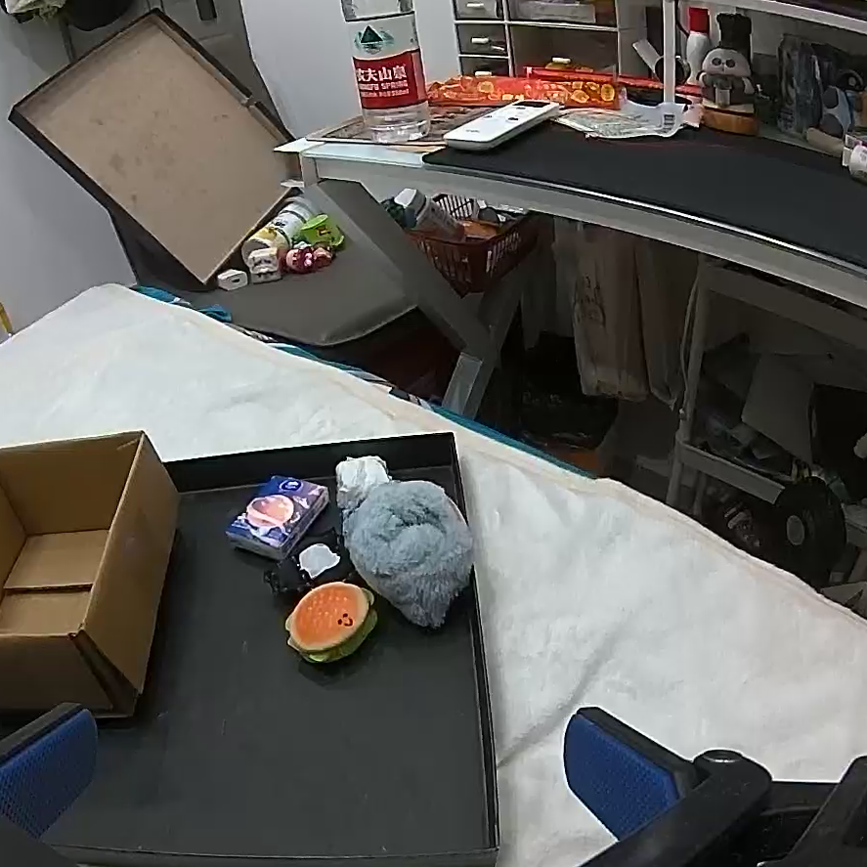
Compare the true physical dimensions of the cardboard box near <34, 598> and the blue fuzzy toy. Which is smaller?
blue fuzzy toy

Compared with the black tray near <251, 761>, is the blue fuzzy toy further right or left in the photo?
right

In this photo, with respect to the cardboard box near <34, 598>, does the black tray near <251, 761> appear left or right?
right

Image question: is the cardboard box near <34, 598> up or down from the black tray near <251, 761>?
up

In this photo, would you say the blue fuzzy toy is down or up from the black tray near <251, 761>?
up

